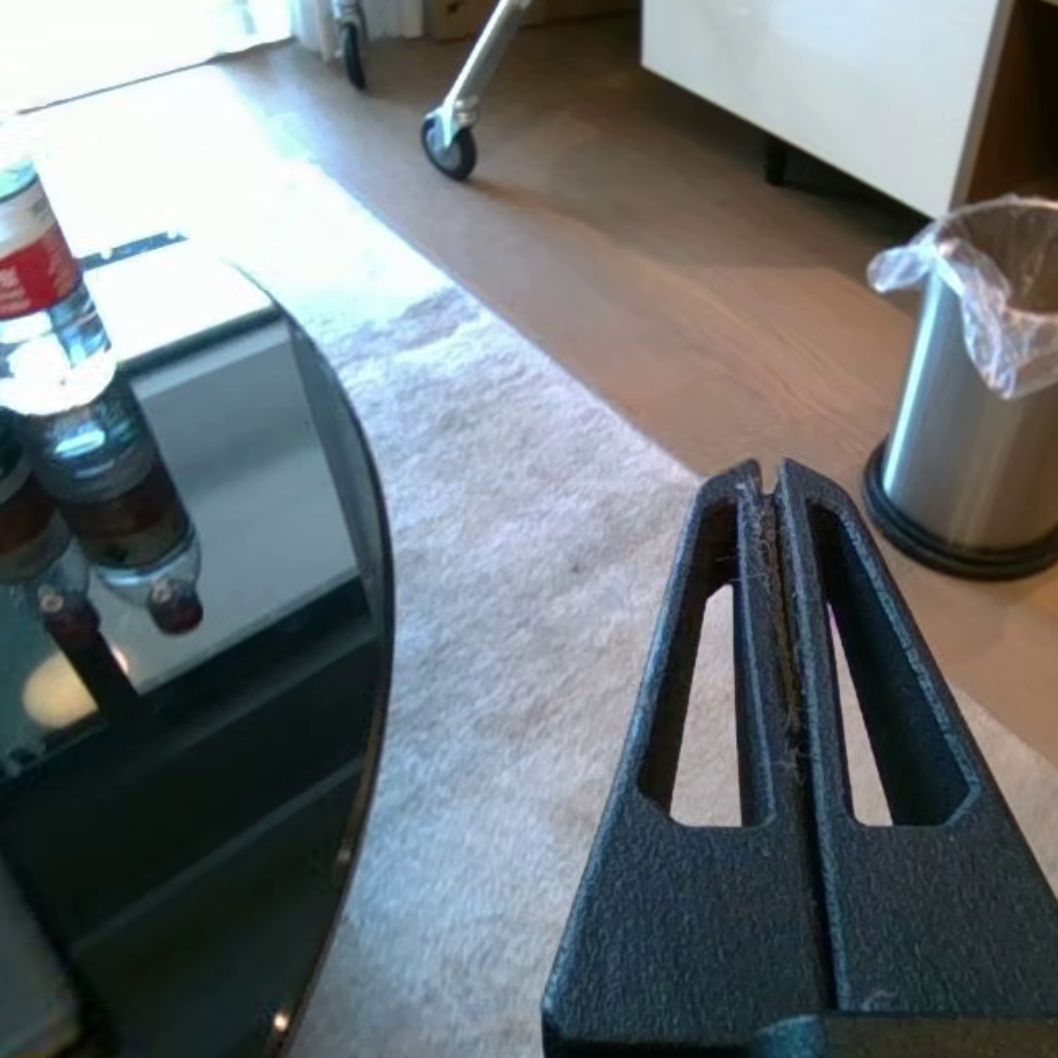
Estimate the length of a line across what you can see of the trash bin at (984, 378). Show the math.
True size ≈ 36.4 cm
Endpoints: (913, 557), (1055, 202)
Size in pixels = √((1055 − 913)² + (557 − 202)²) = 382 px
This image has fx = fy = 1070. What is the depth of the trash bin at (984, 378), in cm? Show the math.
Distance from the camera = focal length × true size / size in pixels = 1070 × 36.4 / 382 = 102.0 cm
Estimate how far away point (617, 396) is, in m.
1.276
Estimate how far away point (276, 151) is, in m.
1.669
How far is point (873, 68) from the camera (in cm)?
131.5
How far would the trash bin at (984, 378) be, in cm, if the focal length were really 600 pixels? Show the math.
Distance from the camera = focal length × true size / size in pixels = 600 × 36.4 / 382 = 57.2 cm
